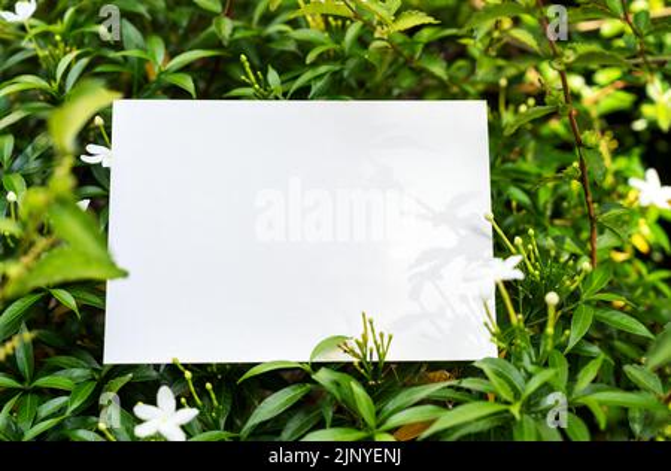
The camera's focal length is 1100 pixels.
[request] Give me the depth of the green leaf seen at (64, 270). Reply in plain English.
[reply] Estimated at 0.480 meters.
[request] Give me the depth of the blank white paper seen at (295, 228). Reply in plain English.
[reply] I'd estimate 0.602 meters.
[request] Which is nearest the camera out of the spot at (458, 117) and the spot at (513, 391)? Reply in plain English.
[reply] The spot at (513, 391), I think.
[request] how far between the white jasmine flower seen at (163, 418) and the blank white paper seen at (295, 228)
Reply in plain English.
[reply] It's about 0.126 meters.
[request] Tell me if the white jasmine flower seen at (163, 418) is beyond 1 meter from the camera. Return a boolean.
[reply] False
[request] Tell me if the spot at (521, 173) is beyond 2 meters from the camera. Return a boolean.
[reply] False
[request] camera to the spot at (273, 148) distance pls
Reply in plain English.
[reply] I'd estimate 0.612 meters.
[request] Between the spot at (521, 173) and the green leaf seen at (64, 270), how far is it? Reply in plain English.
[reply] My estimate is 0.350 meters.
